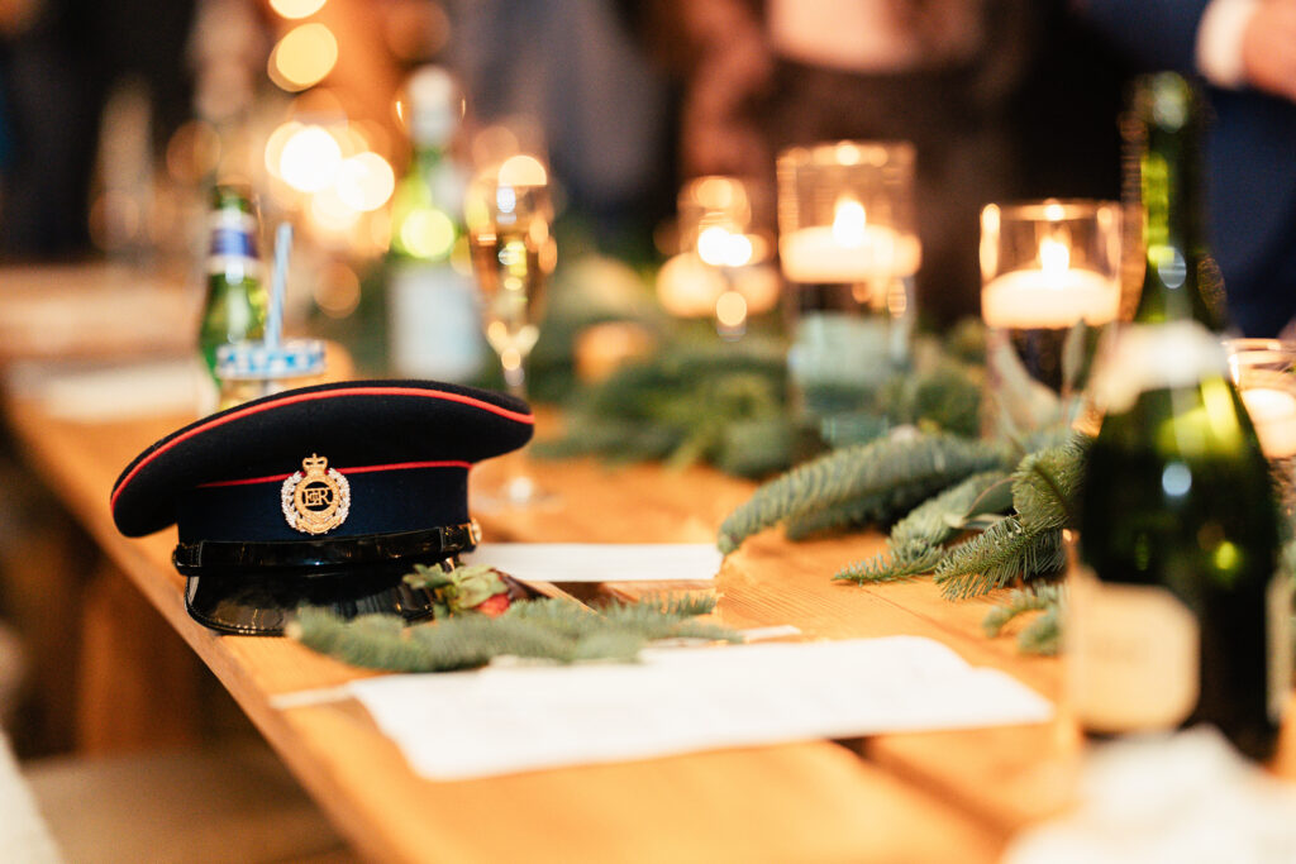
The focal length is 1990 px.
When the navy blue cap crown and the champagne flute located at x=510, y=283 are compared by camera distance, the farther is the champagne flute.
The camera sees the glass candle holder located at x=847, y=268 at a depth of 1.38 meters.
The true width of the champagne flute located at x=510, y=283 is 0.05 meters.
